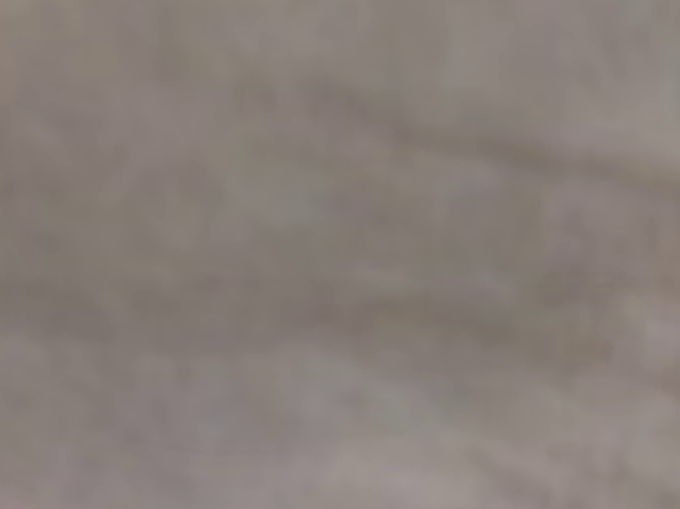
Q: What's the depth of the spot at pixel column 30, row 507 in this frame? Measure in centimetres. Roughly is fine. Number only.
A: 31
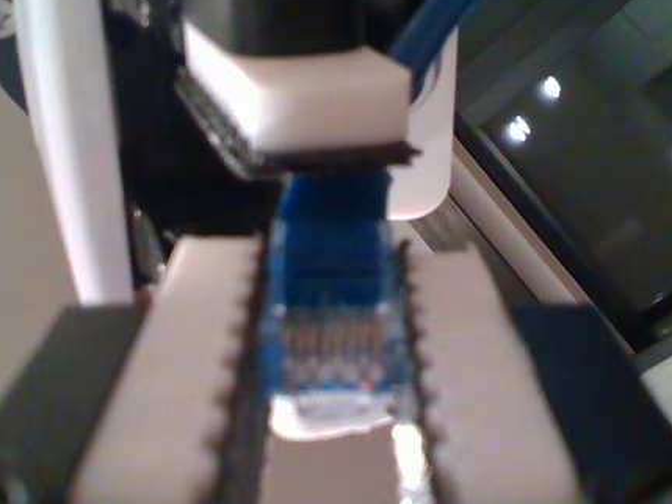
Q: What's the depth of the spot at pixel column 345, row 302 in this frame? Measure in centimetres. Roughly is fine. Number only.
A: 12
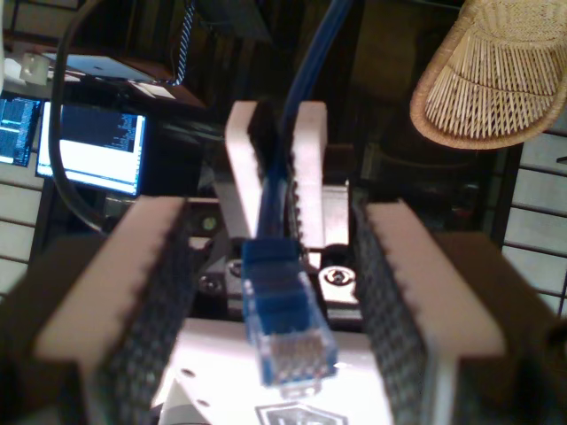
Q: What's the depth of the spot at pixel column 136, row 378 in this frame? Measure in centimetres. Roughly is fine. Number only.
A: 8
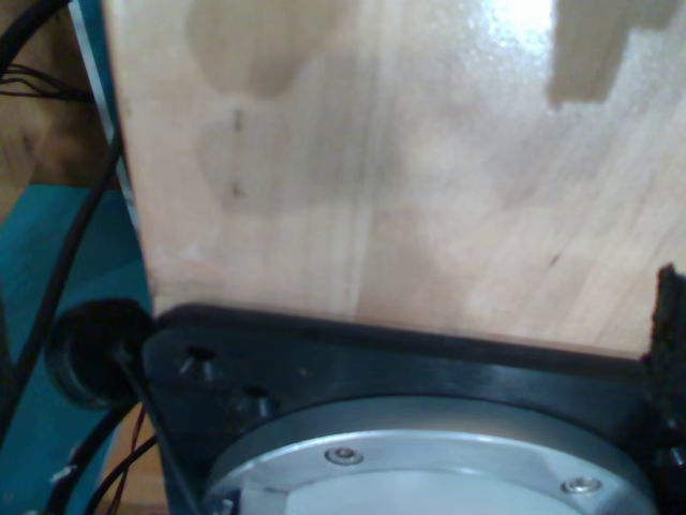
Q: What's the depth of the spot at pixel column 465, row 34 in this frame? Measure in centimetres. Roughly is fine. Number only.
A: 9
